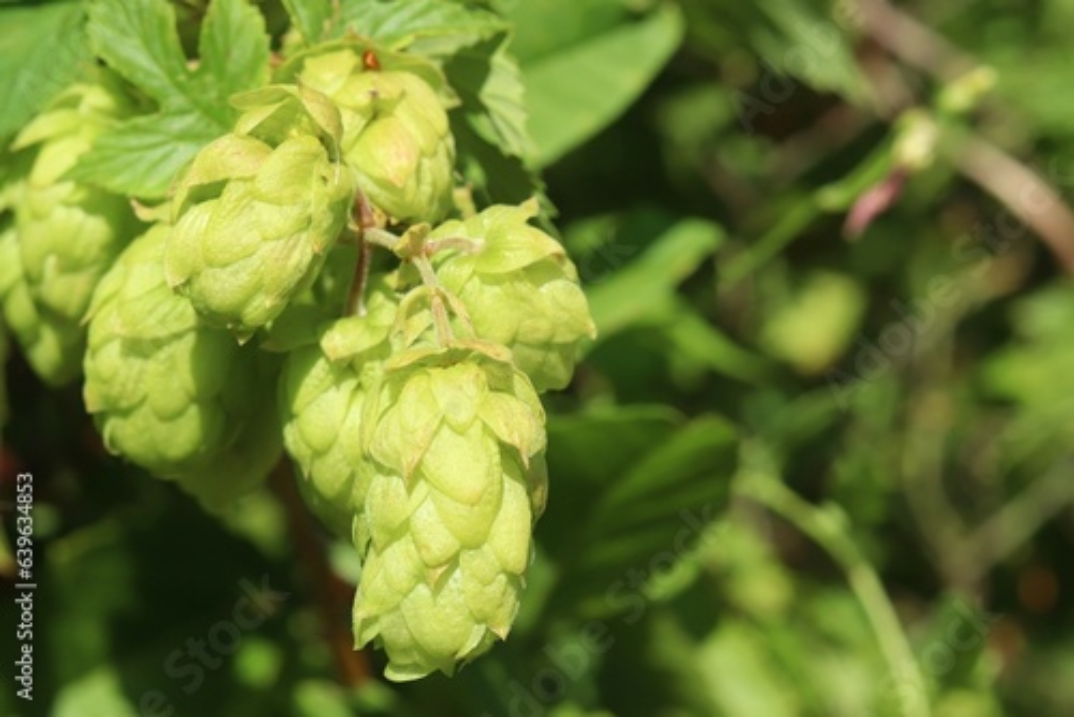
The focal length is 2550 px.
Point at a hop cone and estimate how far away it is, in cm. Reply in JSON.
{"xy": [445, 507], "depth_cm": 29.9}
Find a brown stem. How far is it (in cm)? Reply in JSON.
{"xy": [323, 580], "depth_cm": 40.7}
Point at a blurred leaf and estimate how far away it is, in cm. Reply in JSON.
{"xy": [647, 516], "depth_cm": 40.5}
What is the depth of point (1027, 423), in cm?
55.0
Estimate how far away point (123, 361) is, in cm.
32.5
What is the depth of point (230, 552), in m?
0.430
